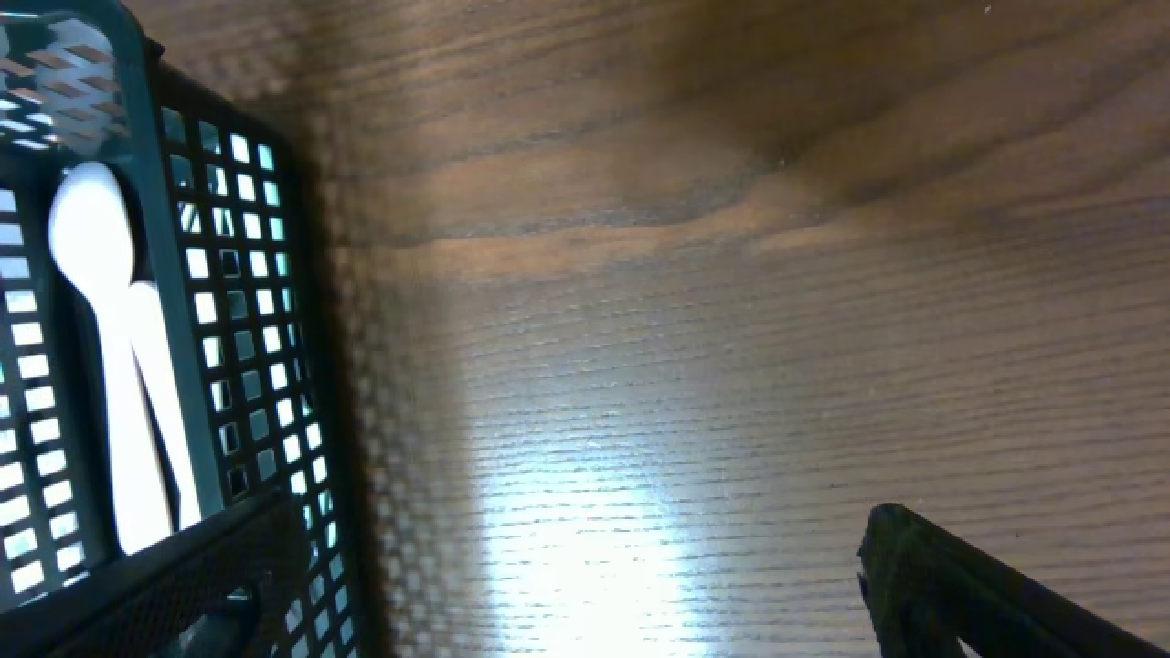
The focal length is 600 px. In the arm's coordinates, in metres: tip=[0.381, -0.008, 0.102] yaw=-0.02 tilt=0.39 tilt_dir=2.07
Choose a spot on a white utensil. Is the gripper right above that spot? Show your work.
White utensil: at (92, 240)
Where the gripper would land: (647, 398)
Offset right in the image ~ -0.212 m
Offset up in the image ~ 0.055 m
Image right, in the arm's axes = (cos(yaw), sin(yaw)) = (cos(-0.02), sin(-0.02)) = (1.000, -0.020)
Image up, in the arm's axes = (-sin(yaw), cos(yaw)) = (0.020, 1.000)
Move = offset right * image right + offset up * image up = -0.212 * (1.000, -0.020) + 0.055 * (0.020, 1.000) = (-0.211, 0.059) m
New position = tip + move = (0.381, -0.008) + (-0.211, 0.059) = (0.170, 0.051) m
Distance to move = sqrt((-0.211)**2 + 0.059**2) = 0.219 m
Lined up (within 0.02 m)? 0.219 >= 0.02, so no
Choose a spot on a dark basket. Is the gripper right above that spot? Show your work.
Dark basket: at (103, 106)
Where the gripper would land: (647, 398)
Offset right in the image ~ -0.175 m
Offset up in the image ~ 0.097 m
Image right, in the arm's axes = (cos(yaw), sin(yaw)) = (cos(-0.02), sin(-0.02)) = (1.000, -0.020)
Image up, in the arm's axes = (-sin(yaw), cos(yaw)) = (0.020, 1.000)
Move = offset right * image right + offset up * image up = -0.175 * (1.000, -0.020) + 0.097 * (0.020, 1.000) = (-0.173, 0.101) m
New position = tip + move = (0.381, -0.008) + (-0.173, 0.101) = (0.208, 0.093) m
Distance to move = sqrt((-0.173)**2 + 0.101**2) = 0.200 m
Lined up (within 0.02 m)? 0.200 >= 0.02, so no
